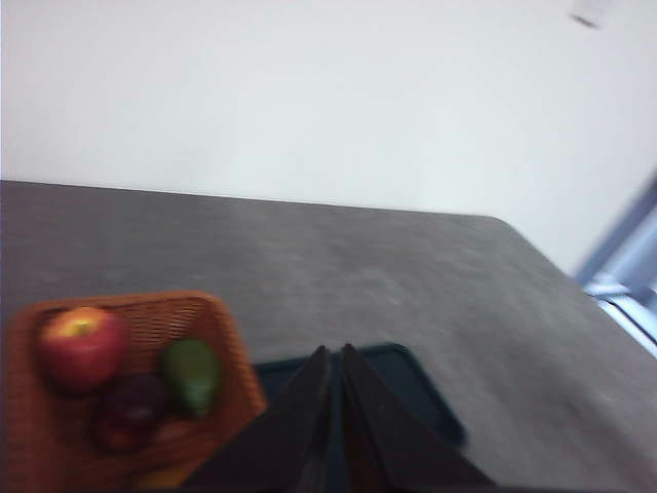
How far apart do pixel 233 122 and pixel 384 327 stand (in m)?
0.397

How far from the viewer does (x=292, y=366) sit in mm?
562

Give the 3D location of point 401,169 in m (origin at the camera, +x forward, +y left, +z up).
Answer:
(0.966, -0.136, 0.160)

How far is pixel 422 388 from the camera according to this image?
61.5 centimetres

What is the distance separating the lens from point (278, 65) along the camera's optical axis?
0.712 metres

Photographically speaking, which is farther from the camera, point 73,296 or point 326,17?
point 326,17

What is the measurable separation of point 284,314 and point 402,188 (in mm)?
476

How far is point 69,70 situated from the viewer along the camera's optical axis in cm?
59.5

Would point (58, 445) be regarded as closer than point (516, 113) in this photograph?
Yes

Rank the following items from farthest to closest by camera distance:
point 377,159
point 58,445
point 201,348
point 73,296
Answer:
point 377,159 → point 73,296 → point 201,348 → point 58,445

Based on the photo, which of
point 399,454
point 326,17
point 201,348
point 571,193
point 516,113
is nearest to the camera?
point 399,454

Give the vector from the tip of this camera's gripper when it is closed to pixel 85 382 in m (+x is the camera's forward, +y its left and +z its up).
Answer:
(0.281, 0.217, -0.087)

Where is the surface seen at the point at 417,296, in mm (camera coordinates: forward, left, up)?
(795, -138, -84)

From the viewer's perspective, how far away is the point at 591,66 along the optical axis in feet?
3.313

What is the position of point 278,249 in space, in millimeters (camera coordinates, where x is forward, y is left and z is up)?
(758, 94, -3)

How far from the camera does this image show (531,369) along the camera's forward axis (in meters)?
0.748

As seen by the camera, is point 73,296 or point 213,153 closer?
point 73,296

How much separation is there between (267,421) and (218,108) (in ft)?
2.279

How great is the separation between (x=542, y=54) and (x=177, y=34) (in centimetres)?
69.6

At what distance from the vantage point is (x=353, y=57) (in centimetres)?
75.8

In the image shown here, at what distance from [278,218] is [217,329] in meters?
0.367

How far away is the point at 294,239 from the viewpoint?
79.8cm

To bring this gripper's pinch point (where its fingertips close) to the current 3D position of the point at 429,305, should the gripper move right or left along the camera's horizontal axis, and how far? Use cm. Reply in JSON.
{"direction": "right", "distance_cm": 15.6}

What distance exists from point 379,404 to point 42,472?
14.14 inches

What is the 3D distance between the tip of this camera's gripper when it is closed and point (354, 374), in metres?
0.021

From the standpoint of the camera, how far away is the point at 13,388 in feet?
1.200

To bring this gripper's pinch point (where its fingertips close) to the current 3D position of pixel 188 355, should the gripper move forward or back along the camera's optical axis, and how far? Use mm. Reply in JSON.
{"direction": "forward", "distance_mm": 322}
